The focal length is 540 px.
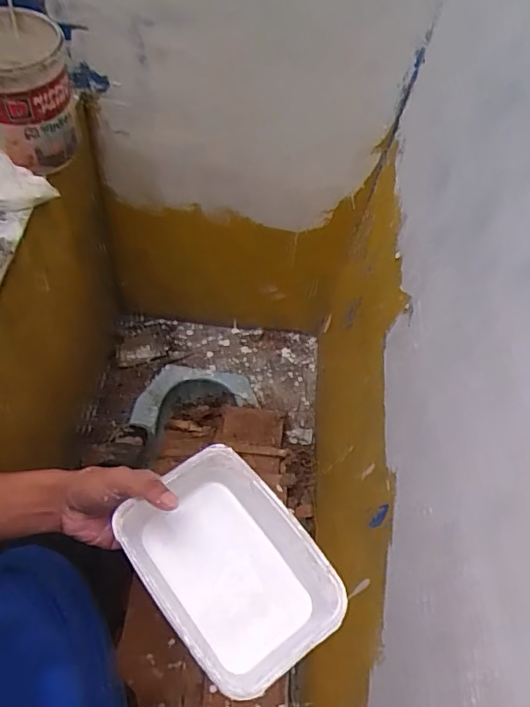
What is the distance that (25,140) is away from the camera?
2.897ft

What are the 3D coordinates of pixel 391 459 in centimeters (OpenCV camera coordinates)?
(19.5, 16.4, 84.0)

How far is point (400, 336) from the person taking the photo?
887 mm

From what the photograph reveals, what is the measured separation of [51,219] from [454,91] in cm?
69.2

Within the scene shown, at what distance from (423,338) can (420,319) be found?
5.2 centimetres

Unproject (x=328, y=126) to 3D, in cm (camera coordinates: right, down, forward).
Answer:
(12.6, -45.3, 109.8)

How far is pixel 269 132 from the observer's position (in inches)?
42.78

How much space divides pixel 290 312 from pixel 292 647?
124.4 centimetres

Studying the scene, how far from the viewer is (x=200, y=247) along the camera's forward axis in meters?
1.430

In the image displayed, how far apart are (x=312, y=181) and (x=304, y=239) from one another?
0.171 metres

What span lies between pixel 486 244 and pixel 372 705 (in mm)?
642

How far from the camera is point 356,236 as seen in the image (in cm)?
133.3

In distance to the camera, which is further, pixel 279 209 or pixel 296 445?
pixel 296 445

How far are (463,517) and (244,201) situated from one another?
918 millimetres

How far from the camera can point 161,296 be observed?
1.589 metres

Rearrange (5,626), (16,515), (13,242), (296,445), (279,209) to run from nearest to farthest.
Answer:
(5,626) < (16,515) < (13,242) < (279,209) < (296,445)

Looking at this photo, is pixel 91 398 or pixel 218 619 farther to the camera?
pixel 91 398

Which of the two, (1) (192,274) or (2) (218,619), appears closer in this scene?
(2) (218,619)

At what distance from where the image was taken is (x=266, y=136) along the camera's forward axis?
1095mm

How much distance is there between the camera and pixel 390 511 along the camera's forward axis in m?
0.806

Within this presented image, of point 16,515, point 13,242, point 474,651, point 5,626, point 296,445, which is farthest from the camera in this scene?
point 296,445

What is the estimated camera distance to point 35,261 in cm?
92.3

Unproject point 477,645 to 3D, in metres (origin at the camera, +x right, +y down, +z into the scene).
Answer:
(0.200, 0.275, 0.511)
